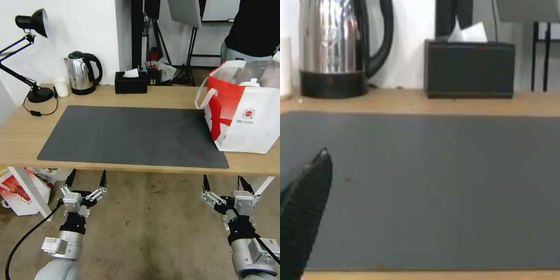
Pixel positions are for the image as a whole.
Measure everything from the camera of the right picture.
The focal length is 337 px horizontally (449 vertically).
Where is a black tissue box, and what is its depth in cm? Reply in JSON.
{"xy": [469, 69], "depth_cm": 74.5}
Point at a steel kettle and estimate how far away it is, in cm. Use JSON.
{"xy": [341, 25], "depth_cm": 68.8}
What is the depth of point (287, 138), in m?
0.45
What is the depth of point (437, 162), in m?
0.39
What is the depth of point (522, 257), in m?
0.23
